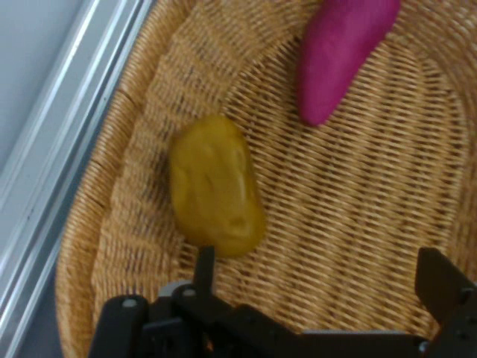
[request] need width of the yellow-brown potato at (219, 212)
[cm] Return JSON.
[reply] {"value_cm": 5.4}
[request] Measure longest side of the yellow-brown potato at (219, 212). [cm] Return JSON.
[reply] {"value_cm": 8.9}
